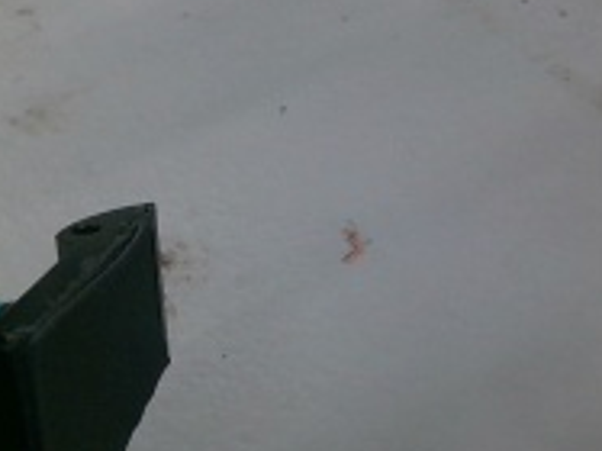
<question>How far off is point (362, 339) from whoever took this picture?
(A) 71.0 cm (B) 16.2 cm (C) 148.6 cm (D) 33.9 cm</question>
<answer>B</answer>
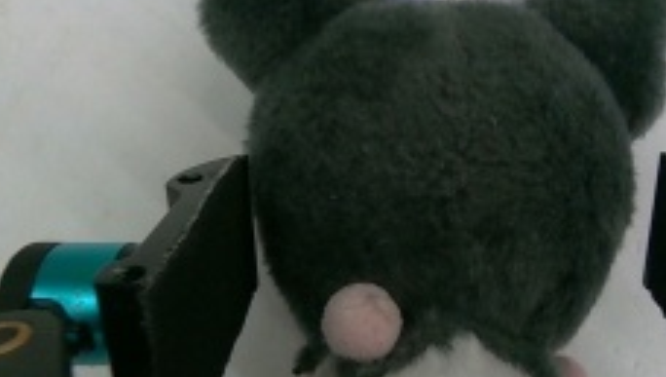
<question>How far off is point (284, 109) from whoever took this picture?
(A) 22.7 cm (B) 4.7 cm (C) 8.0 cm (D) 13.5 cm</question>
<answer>C</answer>
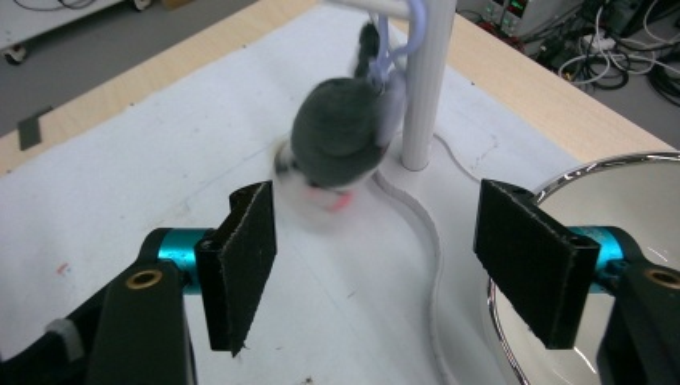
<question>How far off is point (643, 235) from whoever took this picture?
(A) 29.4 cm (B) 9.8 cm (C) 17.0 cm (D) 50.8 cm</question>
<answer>C</answer>
